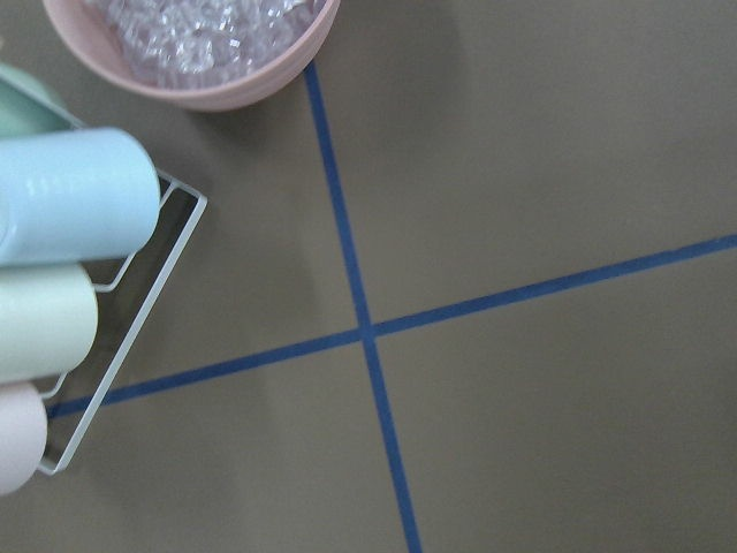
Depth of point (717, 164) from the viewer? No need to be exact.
40 cm.
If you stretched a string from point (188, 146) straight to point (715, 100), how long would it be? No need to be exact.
40 cm.
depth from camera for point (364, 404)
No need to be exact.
40 cm.
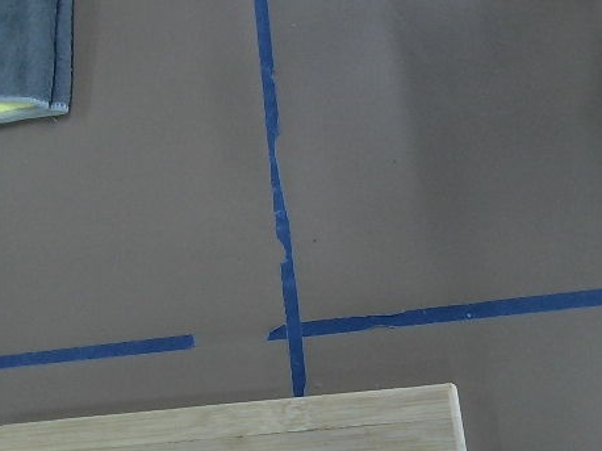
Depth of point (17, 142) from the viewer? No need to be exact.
48 cm.
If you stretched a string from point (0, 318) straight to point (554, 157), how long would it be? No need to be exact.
41 cm.
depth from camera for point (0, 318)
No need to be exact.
47 cm.
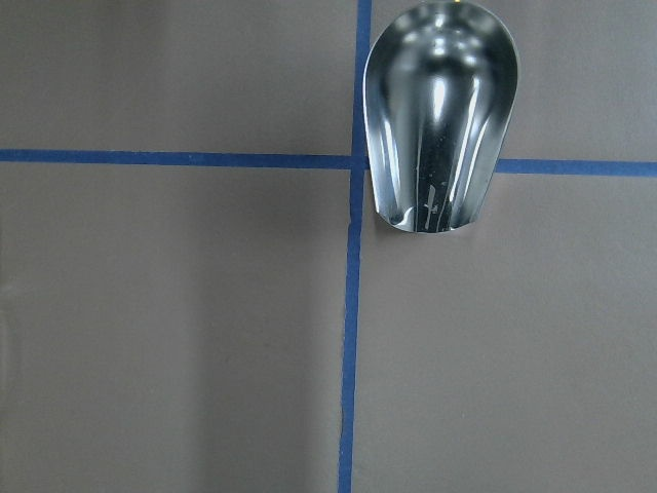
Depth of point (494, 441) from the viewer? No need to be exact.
35 cm.
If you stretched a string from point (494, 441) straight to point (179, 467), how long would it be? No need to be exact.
24 cm.
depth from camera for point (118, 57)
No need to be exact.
36 cm.
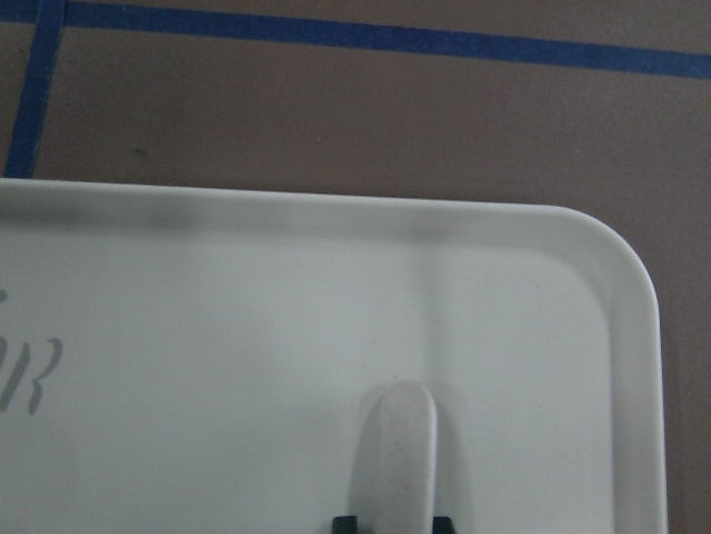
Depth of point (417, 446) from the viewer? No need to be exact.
15 cm.
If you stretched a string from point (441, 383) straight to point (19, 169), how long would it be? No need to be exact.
16 cm.
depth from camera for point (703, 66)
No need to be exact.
19 cm.
